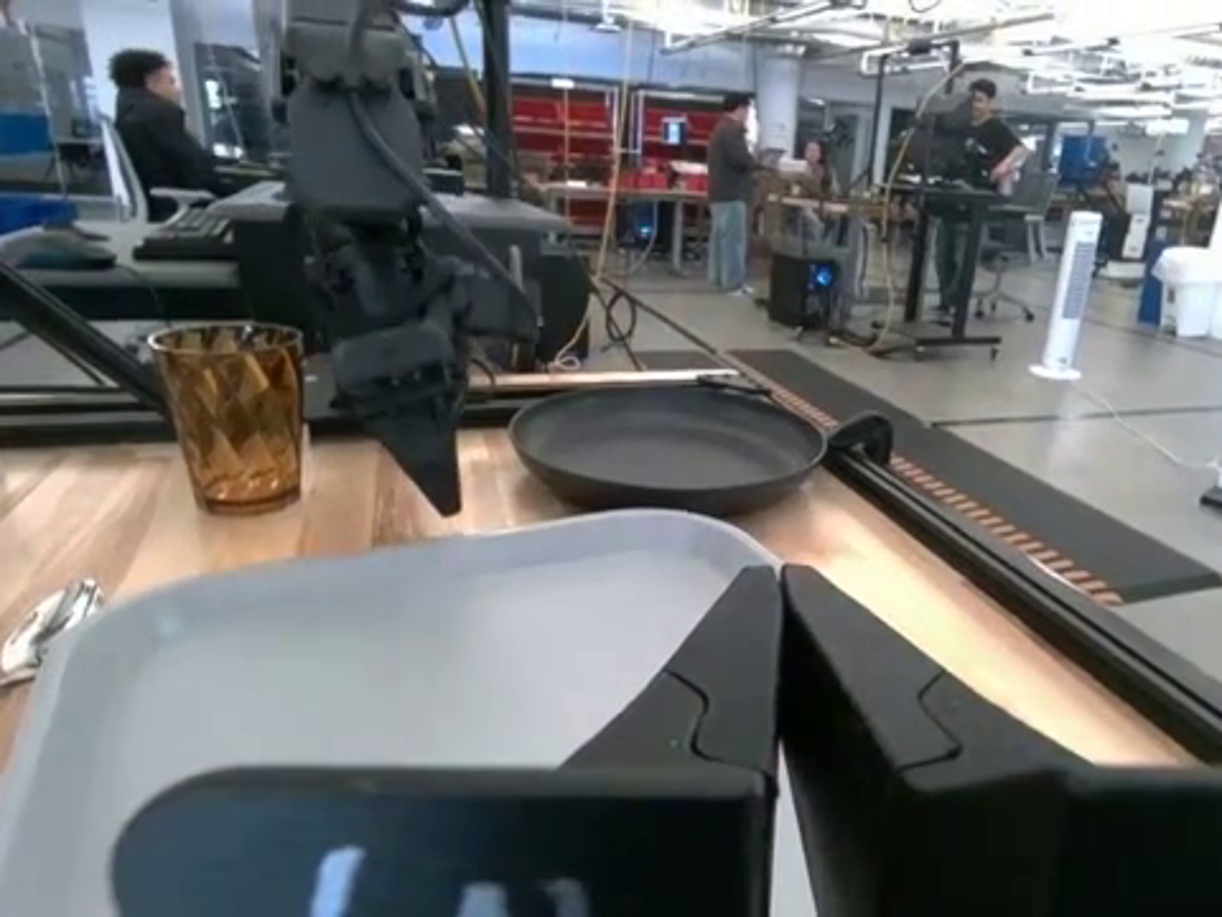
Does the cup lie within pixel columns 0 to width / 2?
yes
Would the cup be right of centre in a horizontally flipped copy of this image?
yes
